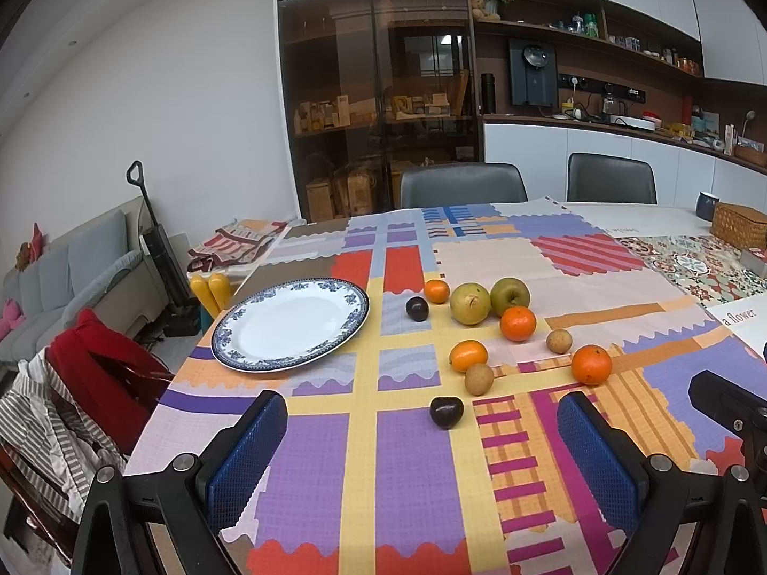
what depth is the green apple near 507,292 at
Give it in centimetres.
Approximately 37.3 centimetres.
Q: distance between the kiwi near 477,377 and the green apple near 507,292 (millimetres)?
Roughly 128 millimetres.
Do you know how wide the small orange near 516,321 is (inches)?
1.5 inches
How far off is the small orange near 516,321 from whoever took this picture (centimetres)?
The depth is 34.0 centimetres.
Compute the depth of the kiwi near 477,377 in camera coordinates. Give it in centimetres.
It's 28.5 centimetres away.
